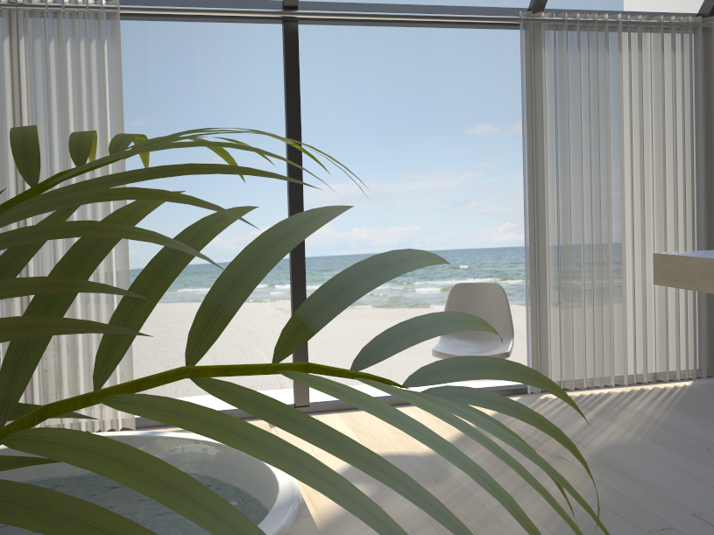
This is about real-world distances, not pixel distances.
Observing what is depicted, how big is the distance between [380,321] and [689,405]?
1065 centimetres

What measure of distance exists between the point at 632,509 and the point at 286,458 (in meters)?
2.79

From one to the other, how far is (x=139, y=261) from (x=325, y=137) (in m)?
4.04

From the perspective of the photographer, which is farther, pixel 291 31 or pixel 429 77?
pixel 429 77

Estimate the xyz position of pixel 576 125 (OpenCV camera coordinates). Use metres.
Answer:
(1.21, -0.78, 4.24)

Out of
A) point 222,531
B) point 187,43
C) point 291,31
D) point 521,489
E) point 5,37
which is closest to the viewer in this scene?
point 222,531

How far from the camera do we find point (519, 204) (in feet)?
47.4

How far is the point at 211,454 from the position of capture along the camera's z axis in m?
3.13

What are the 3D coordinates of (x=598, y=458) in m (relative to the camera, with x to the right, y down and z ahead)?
(1.01, 0.80, 3.31)

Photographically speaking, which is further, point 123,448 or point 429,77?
point 429,77

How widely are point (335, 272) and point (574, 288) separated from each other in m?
10.3

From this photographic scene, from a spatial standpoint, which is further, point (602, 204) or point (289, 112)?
point (602, 204)

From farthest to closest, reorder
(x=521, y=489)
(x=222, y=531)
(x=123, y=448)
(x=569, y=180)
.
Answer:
(x=569, y=180) → (x=521, y=489) → (x=123, y=448) → (x=222, y=531)

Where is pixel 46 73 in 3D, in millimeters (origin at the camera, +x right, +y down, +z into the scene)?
(-1469, -921, 3609)

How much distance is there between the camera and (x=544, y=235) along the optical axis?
13.9 ft

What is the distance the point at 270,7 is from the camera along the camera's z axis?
3.90m

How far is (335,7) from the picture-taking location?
157 inches

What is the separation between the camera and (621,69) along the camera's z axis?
14.0ft

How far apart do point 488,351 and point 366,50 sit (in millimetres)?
11429

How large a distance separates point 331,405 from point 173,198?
3818mm

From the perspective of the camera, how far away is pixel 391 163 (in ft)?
47.3

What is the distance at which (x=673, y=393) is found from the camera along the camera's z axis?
434cm

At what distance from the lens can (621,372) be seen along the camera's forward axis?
4.42m
